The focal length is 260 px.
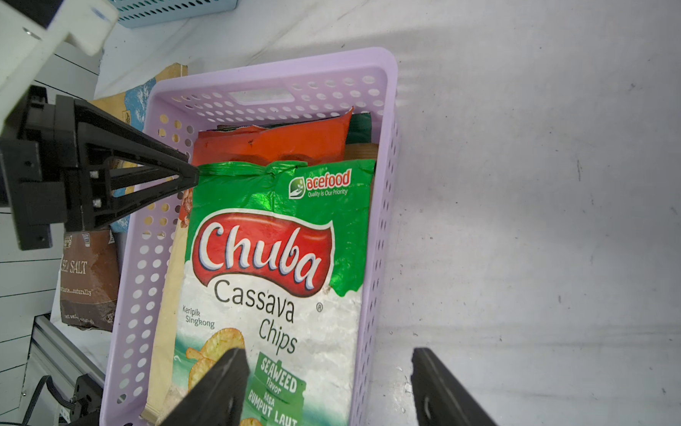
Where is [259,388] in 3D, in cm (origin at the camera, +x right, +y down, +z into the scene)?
(-6.1, 12.3, 18.9)

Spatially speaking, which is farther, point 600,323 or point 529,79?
point 529,79

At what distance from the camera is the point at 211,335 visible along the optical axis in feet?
0.703

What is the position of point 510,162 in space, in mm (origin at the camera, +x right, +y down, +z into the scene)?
(132, -37, 207)

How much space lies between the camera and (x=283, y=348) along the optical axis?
18.8 centimetres

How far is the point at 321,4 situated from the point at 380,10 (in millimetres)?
72

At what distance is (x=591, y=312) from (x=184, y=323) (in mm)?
314

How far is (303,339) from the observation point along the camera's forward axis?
0.184m

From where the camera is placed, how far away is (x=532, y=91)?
0.206 metres

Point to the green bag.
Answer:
[273, 264]

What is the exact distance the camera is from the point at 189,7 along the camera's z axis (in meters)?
0.352

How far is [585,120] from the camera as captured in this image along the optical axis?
19.2 centimetres

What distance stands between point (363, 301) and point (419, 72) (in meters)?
0.195

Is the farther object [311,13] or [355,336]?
[311,13]

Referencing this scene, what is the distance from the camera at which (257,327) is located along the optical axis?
0.199 metres

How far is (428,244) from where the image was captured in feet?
0.731

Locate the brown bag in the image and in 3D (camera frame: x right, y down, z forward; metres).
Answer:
(86,280), at (-0.376, 0.093, 0.361)

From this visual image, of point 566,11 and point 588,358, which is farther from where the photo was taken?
point 566,11

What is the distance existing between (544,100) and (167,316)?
374 millimetres
